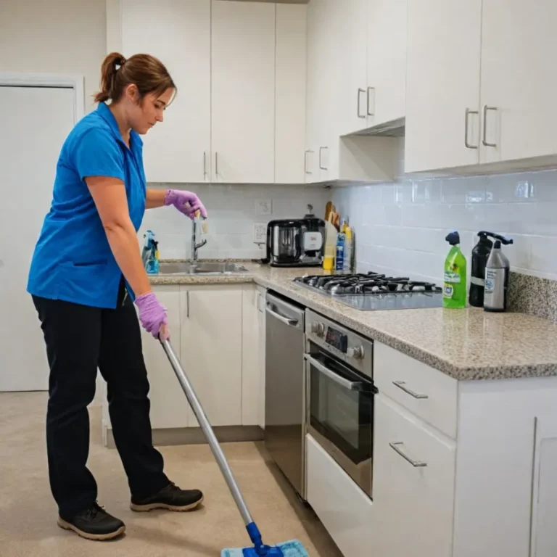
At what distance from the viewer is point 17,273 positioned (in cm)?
429

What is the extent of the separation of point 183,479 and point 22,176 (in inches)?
88.5

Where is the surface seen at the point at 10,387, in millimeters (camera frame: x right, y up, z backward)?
(-1643, -669, -4355)

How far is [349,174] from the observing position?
312 centimetres

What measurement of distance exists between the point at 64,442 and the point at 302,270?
1.59 m

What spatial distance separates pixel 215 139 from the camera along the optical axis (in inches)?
145

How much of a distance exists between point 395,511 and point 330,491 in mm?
530

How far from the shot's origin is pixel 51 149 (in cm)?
425

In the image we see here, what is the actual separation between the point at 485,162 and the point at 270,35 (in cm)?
217

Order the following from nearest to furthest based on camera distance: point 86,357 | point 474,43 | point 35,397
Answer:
point 474,43, point 86,357, point 35,397

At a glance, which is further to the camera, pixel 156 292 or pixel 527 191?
pixel 156 292

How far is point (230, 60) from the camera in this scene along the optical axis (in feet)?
12.0

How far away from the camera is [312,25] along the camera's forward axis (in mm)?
3566

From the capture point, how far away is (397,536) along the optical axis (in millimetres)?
1723

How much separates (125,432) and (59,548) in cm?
44

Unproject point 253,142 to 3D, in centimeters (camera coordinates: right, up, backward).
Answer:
(-13, 71, -372)

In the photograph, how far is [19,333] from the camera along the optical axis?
432 centimetres

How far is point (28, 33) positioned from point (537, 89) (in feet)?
11.0

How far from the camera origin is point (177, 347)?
3324 mm

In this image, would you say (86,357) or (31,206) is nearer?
(86,357)

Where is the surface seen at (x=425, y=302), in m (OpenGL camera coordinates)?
(0.48, -0.08, -2.33)

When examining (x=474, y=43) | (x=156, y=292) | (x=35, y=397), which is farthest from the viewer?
(x=35, y=397)

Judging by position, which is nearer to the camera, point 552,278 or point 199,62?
point 552,278
